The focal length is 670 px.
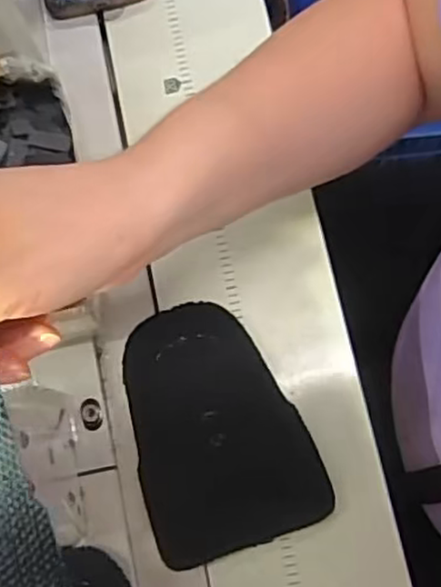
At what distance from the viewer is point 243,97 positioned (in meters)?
0.294

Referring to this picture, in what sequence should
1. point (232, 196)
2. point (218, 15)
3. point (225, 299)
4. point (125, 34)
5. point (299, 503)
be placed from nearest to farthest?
1. point (232, 196)
2. point (299, 503)
3. point (225, 299)
4. point (125, 34)
5. point (218, 15)

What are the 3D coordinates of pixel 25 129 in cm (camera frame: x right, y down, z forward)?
(-11.9, -10.0, 41.0)

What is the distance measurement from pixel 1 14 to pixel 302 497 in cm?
33.0

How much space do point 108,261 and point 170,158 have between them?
0.049 metres

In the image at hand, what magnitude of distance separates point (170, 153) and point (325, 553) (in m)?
0.248

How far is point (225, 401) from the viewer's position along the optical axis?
404 millimetres

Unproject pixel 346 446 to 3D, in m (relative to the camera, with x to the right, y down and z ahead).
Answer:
(0.075, 0.091, 0.394)

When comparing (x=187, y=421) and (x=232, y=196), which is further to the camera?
(x=187, y=421)

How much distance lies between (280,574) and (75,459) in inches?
5.36

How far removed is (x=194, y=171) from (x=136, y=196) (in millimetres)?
29

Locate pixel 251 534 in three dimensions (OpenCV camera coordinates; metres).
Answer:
(0.018, 0.139, 0.382)

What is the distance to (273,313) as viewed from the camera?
419 mm

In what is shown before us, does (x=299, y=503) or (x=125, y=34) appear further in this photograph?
(x=125, y=34)

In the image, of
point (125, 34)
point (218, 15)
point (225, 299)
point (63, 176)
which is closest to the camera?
point (63, 176)

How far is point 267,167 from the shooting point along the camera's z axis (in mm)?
306

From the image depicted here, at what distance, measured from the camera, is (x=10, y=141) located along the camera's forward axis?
40.8 cm

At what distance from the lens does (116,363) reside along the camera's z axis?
0.416 m

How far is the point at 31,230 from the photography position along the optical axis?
0.743 ft

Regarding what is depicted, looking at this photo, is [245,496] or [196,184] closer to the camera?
[196,184]

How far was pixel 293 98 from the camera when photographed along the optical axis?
0.996 ft

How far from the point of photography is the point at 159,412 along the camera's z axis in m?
0.401

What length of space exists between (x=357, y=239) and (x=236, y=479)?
0.700 feet
